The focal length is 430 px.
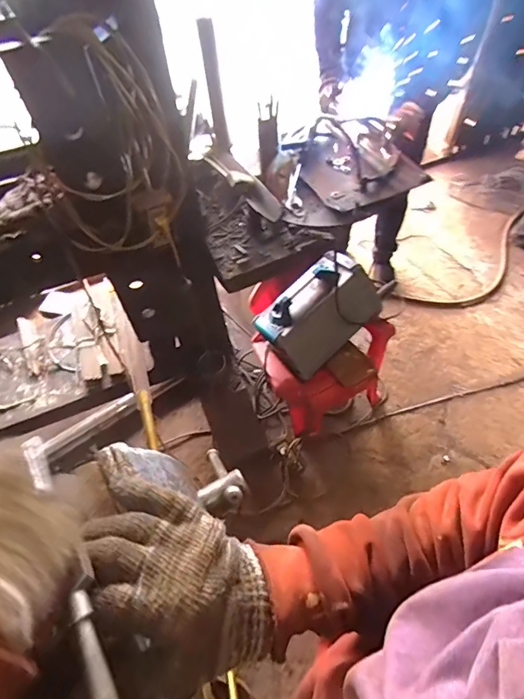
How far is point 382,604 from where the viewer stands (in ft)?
1.127

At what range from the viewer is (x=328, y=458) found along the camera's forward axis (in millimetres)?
1424

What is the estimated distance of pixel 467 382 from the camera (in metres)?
1.559

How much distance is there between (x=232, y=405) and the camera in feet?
4.766

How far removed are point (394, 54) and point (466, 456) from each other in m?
1.197

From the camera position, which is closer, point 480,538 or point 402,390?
point 480,538

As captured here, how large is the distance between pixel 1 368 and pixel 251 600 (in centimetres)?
118.3

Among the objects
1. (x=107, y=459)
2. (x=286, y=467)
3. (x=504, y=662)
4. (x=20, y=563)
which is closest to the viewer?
(x=504, y=662)

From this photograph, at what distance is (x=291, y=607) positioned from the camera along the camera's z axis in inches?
13.34

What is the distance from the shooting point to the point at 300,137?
3.553 ft

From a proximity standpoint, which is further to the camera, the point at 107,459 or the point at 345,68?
the point at 345,68

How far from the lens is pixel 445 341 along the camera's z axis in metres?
1.671

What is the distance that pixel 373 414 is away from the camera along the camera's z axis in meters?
1.524

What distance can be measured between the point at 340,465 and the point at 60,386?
0.890m

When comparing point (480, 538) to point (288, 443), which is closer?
point (480, 538)

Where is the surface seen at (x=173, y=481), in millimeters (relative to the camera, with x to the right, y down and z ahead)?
(-81, 121, 403)

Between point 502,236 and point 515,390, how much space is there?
30.63 inches

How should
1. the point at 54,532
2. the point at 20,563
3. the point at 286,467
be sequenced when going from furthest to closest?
the point at 286,467
the point at 54,532
the point at 20,563

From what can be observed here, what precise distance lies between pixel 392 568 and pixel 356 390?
1073mm

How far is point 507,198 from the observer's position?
6.442ft

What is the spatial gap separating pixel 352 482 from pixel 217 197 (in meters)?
0.971

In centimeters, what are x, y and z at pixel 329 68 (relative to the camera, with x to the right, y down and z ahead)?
(19.7, -82.0, 122.0)

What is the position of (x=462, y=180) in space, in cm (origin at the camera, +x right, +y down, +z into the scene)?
(98.8, -83.3, 205.7)
